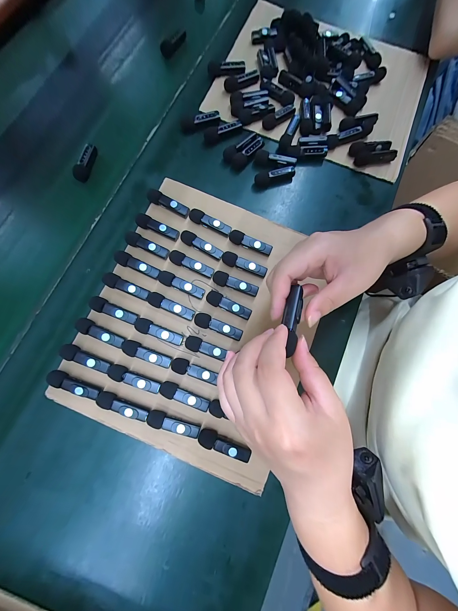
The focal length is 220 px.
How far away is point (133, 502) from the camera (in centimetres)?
27.0

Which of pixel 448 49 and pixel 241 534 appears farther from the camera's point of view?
pixel 448 49

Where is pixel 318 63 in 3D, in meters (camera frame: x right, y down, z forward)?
(0.152, -0.409, 0.380)

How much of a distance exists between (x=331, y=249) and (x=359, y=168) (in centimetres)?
28.6

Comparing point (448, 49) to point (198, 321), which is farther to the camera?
point (448, 49)

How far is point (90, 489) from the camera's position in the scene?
272 mm

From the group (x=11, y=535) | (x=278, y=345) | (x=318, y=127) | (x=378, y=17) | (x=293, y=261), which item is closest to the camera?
(x=278, y=345)

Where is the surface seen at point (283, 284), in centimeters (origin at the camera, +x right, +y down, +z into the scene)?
(4.7, -1.8, 19.5)

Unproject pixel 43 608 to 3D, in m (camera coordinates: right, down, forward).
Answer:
(-0.202, 0.329, 0.244)

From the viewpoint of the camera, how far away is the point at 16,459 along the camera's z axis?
0.27 m

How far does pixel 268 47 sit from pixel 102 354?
0.58 metres

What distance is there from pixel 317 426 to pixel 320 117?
0.45 m

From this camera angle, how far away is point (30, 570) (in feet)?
0.83

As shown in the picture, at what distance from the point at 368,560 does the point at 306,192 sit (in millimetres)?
423

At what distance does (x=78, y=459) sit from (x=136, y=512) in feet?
0.31

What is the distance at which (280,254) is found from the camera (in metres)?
0.34

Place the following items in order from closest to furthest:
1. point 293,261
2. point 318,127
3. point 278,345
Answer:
point 278,345
point 293,261
point 318,127

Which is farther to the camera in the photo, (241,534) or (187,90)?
(187,90)

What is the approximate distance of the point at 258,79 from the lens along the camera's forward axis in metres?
0.39

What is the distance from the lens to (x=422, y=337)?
0.712 feet

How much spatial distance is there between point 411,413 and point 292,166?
0.36m

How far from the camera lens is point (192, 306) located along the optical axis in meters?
0.31

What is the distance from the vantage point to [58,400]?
28.3 cm
